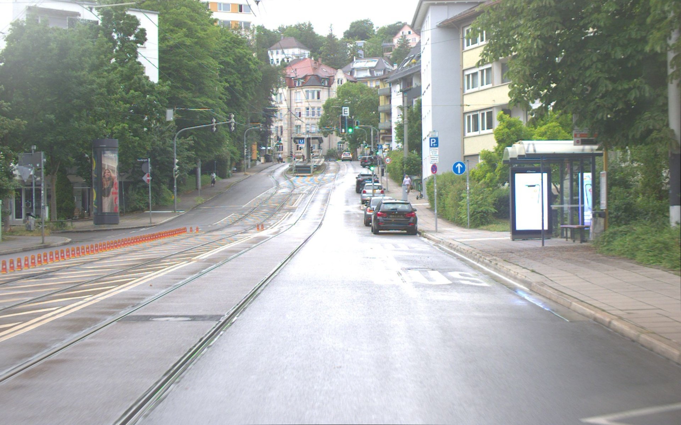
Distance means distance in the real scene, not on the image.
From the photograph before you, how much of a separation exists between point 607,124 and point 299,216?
47.3 m

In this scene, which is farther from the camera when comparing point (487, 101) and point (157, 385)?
point (487, 101)

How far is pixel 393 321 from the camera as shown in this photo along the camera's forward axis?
15.0 meters

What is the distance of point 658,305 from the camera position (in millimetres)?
16295

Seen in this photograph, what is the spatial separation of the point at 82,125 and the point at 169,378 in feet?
165

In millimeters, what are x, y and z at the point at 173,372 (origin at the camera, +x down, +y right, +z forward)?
(1450, -1459, 10764)

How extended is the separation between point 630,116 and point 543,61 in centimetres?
268

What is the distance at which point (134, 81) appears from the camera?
77.4 meters

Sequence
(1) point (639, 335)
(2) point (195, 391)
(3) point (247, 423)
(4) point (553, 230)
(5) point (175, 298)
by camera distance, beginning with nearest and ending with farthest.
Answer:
(3) point (247, 423), (2) point (195, 391), (1) point (639, 335), (5) point (175, 298), (4) point (553, 230)

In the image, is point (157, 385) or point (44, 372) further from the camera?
point (44, 372)

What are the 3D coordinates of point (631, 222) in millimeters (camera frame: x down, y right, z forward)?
(346, 7134, 29546)

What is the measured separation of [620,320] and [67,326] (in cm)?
660

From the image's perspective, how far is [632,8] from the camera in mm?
28449

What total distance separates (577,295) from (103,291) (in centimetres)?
777

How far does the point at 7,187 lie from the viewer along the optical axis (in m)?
48.1

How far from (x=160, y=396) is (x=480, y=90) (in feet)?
228

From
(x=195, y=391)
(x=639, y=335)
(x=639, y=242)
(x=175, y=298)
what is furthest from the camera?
(x=639, y=242)

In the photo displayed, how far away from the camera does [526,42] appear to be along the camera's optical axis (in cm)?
2927

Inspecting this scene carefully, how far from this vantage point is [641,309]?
621 inches

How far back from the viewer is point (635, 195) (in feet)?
112

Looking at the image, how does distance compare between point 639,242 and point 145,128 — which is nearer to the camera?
point 639,242

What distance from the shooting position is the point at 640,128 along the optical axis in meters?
27.4

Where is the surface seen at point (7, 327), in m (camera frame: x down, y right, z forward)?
(1.42, -3.97, 14.63)
